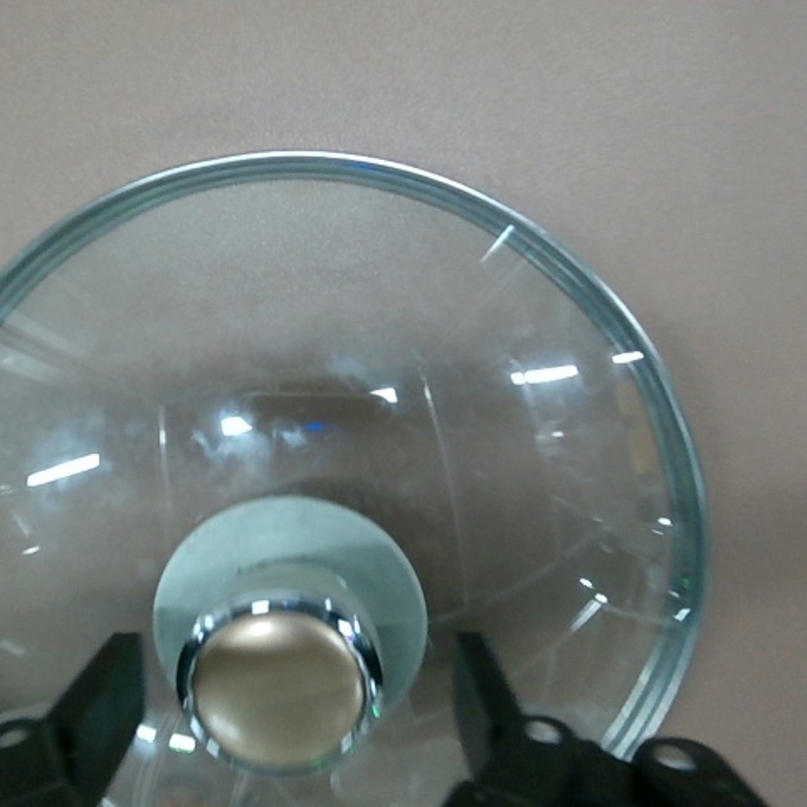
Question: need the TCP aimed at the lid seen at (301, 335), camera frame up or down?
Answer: Up.

